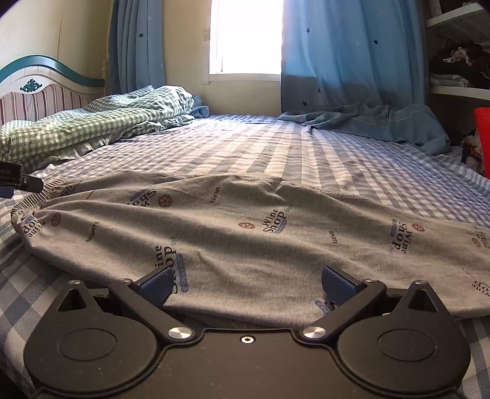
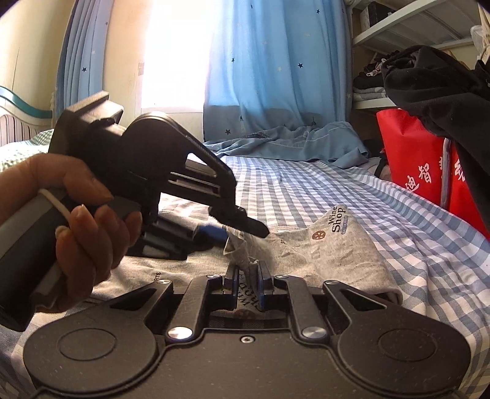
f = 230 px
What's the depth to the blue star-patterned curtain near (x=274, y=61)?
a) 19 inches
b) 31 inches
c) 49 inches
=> c)
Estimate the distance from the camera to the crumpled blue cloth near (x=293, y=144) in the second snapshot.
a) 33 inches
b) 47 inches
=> b)
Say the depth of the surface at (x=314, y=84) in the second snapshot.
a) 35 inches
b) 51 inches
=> b)
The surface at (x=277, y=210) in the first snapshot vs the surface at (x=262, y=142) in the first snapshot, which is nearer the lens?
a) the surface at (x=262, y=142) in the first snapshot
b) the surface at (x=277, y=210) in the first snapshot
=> b)
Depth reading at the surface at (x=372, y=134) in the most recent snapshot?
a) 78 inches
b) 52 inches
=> b)
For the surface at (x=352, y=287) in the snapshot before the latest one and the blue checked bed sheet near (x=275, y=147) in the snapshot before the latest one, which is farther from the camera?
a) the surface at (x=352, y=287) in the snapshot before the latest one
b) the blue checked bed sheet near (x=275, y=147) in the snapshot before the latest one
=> b)
